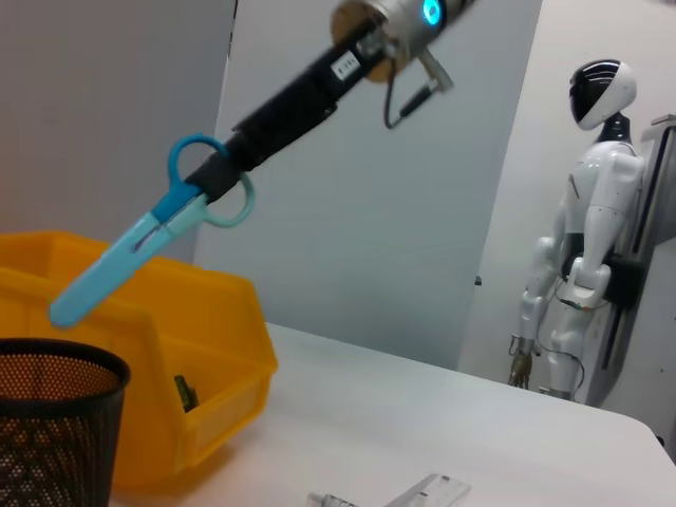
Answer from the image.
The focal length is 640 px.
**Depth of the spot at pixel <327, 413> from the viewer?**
The depth is 0.585 metres.

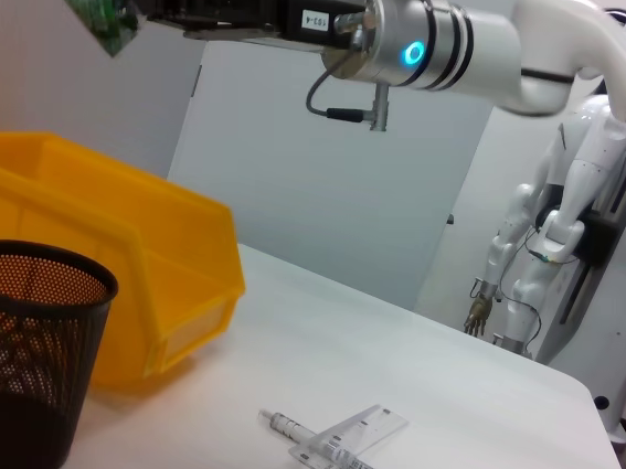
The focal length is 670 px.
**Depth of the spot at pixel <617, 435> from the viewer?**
The depth is 2.248 metres.

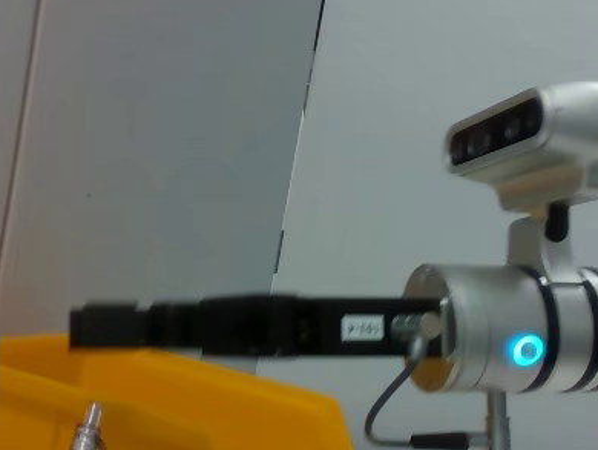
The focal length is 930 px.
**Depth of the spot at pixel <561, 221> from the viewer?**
The depth is 0.430 metres.

